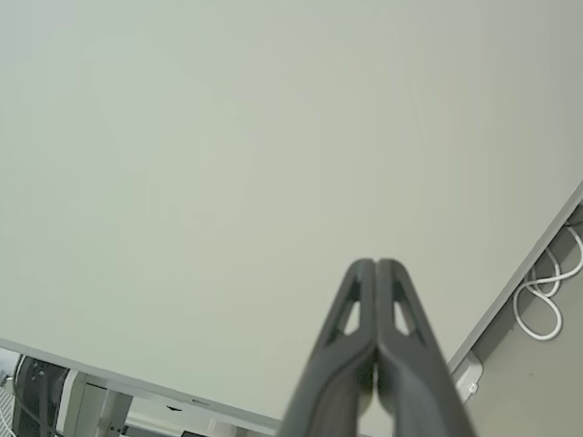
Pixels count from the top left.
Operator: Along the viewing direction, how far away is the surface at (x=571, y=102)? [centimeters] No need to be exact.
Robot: The estimated depth of the surface at (x=571, y=102) from the camera is 64 centimeters.
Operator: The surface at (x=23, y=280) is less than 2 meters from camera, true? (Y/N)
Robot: Y
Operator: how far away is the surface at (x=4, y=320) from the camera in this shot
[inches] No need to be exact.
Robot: Seen from the camera, the surface at (x=4, y=320) lies at a depth of 37 inches.
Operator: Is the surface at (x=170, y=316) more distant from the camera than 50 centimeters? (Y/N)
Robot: Y
